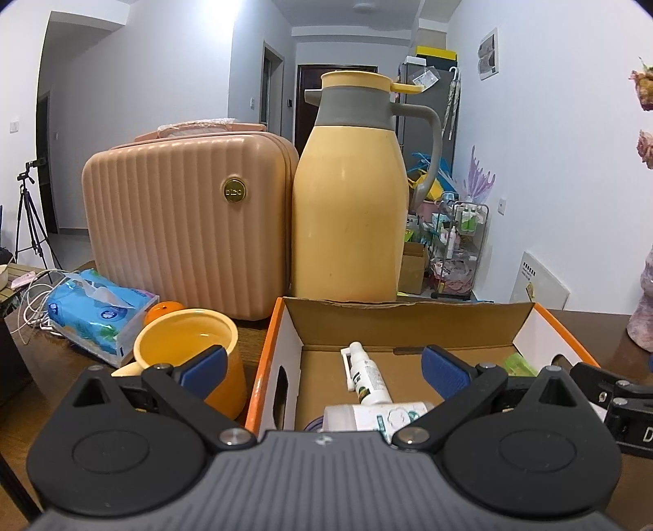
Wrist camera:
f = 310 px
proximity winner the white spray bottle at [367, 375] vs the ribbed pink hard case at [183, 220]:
the white spray bottle
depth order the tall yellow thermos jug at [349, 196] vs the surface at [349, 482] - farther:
the tall yellow thermos jug at [349, 196]
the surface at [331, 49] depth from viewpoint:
360.4cm
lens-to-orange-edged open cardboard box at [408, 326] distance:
34.4cm
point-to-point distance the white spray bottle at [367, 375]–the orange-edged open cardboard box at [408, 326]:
9.2cm
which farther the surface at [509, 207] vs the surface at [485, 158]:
the surface at [485, 158]
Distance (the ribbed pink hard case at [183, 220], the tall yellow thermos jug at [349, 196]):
19.4cm
